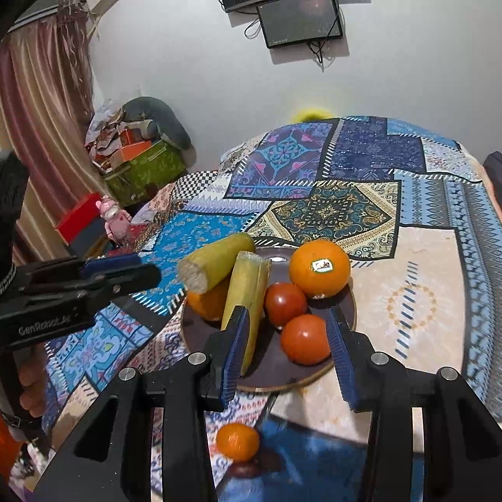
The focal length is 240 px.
- ok so the small orange-coloured fruit at (319, 267) and the large shiny tomato at (304, 344), which one is further away from the camera in this shot
A. the small orange-coloured fruit
B. the large shiny tomato
- A
- I'd like to know the width of the small orange-coloured fruit at (319, 267).
A. 14 centimeters
B. 6 centimeters
- B
- Find the depth of the patchwork-patterned bedspread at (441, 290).
A. 21 centimeters
B. 38 centimeters
- A
